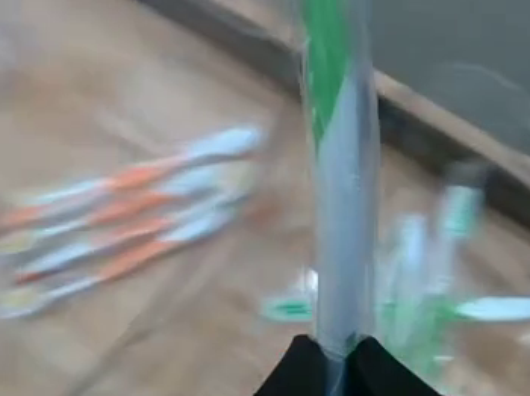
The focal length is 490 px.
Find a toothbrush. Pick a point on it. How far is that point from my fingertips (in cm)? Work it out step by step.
Where the fingertips would meet: pixel (336, 355), depth ≈ 10.9 cm
Toothbrush: pixel (224, 147), depth ≈ 33.6 cm
Forward = object depth - fingertip depth = 33.6 - 10.9 = 22.7 cm
Right of the fingertips ≈ -5.4 cm
Down from the fingertips ≈ -10.3 cm
Distance = √(forward² + right² + down²) = √(22.7² + (-5.4)² + (-10.3)²) = 25.5 cm
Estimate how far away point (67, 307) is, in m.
0.330
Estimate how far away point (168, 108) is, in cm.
35.6
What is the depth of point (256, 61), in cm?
35.5
